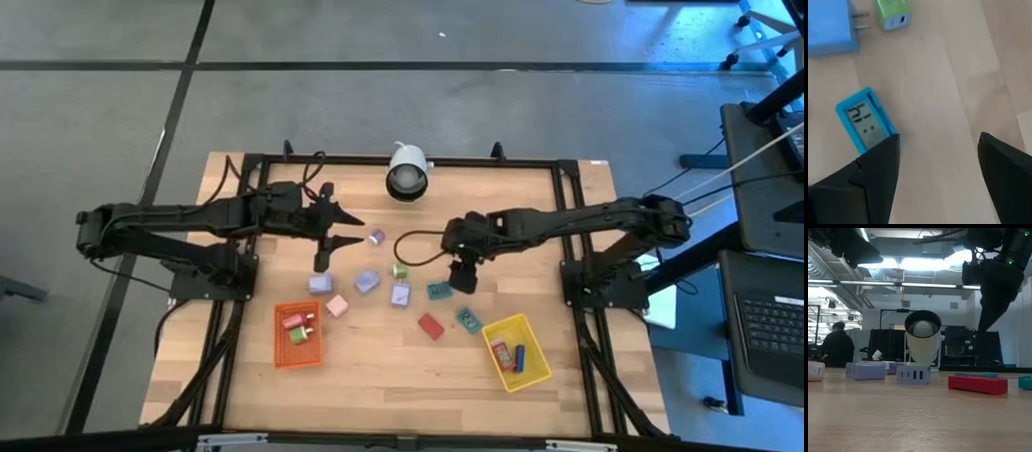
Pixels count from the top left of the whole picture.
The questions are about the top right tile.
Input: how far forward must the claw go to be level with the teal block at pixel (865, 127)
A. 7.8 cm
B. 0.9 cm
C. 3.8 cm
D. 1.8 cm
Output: A.
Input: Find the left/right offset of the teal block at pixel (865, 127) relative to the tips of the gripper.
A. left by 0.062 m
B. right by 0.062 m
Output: A.
